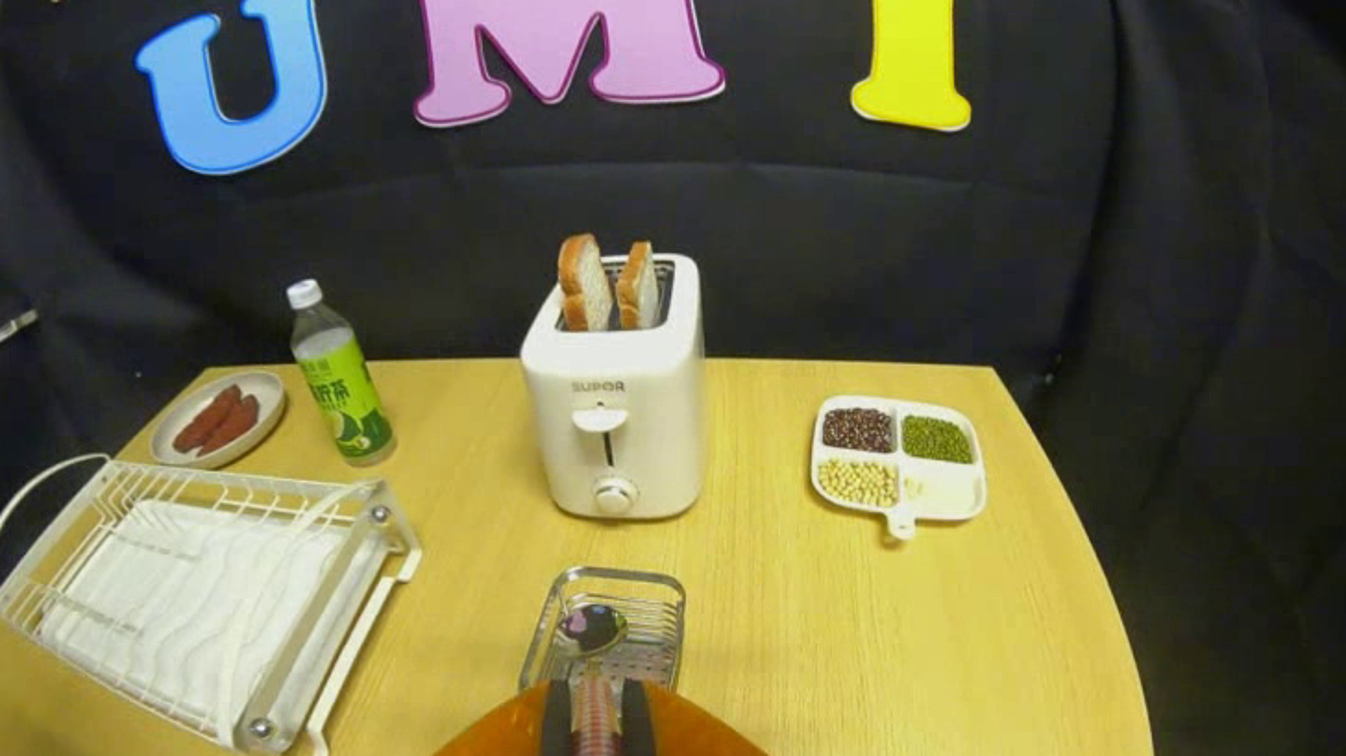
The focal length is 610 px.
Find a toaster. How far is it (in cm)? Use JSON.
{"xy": [616, 378], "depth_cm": 38.1}
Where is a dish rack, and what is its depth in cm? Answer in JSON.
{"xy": [196, 585], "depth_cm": 43.5}
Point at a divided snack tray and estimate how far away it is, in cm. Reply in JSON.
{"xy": [929, 488], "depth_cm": 43.3}
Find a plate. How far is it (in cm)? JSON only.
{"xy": [263, 387], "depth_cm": 68.6}
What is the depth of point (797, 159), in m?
0.583
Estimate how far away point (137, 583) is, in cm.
44.2
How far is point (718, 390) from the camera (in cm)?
58.9
